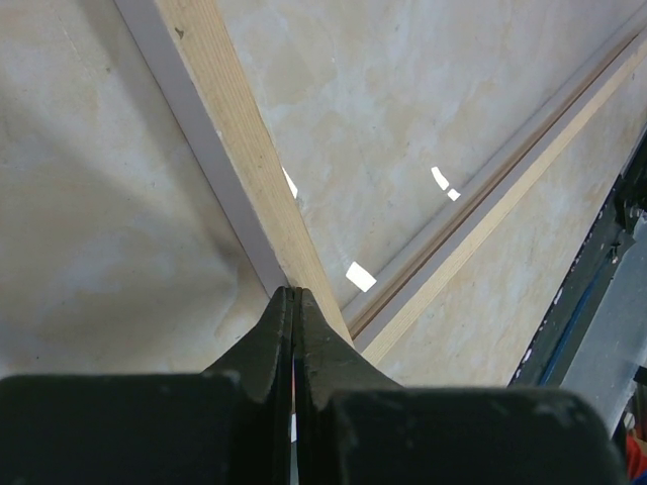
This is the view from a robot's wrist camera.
From the look of it, the spot at pixel 163,40 is 0.108 m from the camera.
The distance from the camera to the spot at pixel 44,193 is 0.106 m.
The range from the camera to the spot at pixel 58,286 is 0.114 m.
Straight-line distance, the spot at pixel 163,40 to the spot at pixel 44,193: 0.049 m.
The spot at pixel 555,104 appears at a camera distance of 0.299 m.
Relative to the camera, the spot at pixel 597,265 sits at a depth of 0.466 m.
From where the picture was taken, the spot at pixel 35,25 is about 0.096 m away.
The estimated depth of the spot at pixel 29,231 from the camera is 0.106 m.
